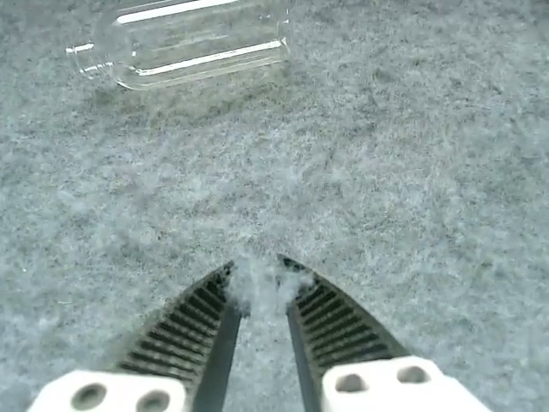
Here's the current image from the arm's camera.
farther target (the spot at pixel x=220, y=120, the spot at pixel x=27, y=289) = the spot at pixel x=220, y=120
3D distance between the spot at pixel x=27, y=289 and the spot at pixel x=316, y=160 = 0.151 m
the spot at pixel x=486, y=306 to the spot at pixel x=445, y=240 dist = 0.034 m
the spot at pixel x=486, y=306 distance from lens = 0.174 m
distance camera to the spot at pixel x=479, y=55 = 0.221 m
sensor-to-spot at pixel x=445, y=240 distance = 0.185 m
d(the spot at pixel x=479, y=55, the spot at pixel x=220, y=120) = 0.152 m
